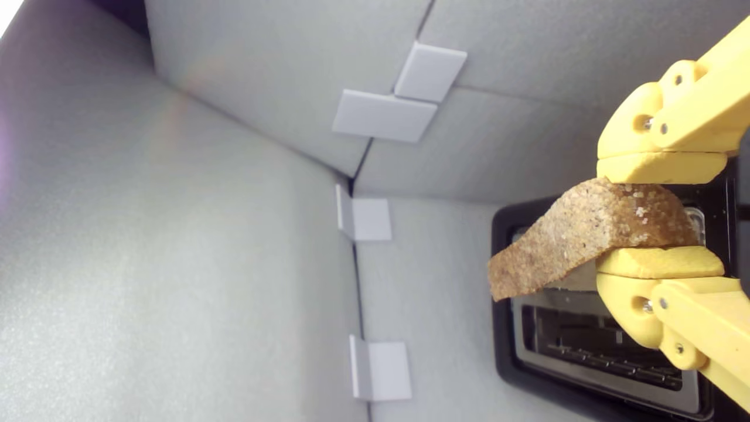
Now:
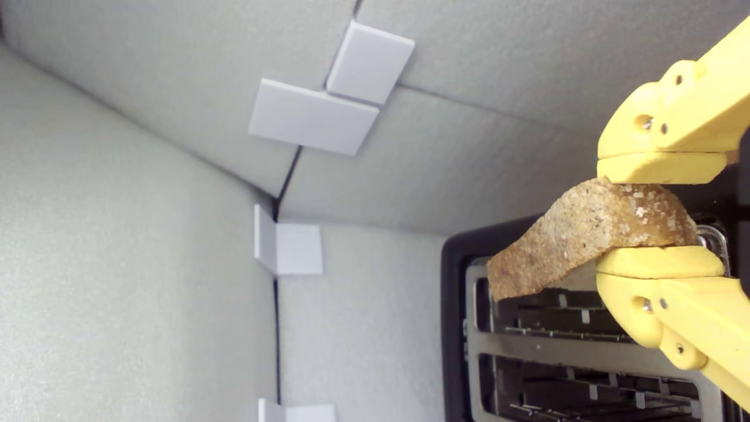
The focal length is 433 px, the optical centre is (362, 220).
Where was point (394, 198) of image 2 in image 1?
[451, 175]
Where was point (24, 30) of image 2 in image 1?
[170, 67]
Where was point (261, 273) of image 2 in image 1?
[344, 241]
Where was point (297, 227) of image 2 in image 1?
[369, 201]
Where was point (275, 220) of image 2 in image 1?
[351, 196]
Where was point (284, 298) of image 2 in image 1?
[362, 260]
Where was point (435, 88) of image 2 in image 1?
[485, 86]
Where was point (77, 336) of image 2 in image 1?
[235, 288]
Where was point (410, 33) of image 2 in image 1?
[463, 47]
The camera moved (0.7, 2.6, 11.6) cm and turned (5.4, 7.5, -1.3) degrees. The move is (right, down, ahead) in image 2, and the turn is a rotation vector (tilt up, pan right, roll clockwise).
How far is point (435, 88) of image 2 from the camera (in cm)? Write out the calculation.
In image 1: (485, 86)
Lens distortion: small
Without the rotation = (485, 86) rotated by (-5.4, -7.5, 1.3) degrees = (426, 135)
Shift in y = 135 − 88 = 47 px
Pixels from centre = 135 − 220 = -85 px
Depth = (focal length × move down − pixels from centre × move ahead) / shift = (433 × 2.6 − (-85) × 11.6) / 47 = (1125.8 − (-986)) / 47 = 2111.8 / 47 = 44.9 cm
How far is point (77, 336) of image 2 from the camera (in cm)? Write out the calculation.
In image 1: (235, 288)
Lens distortion: small
Without the rotation = (235, 288) rotated by (-5.4, -7.5, 1.3) degrees = (165, 331)
Shift in x = 165 − 77 = 88 px
Pixels from centre = 165 − 362 = -197 px
Depth = (focal length × move right − pixels from centre × move ahead) / shift = (433 × 0.7 − (-197) × 11.6) / 88 = (303.1 − (-2285.2)) / 88 = 2588.3 / 88 = 29.4 cm
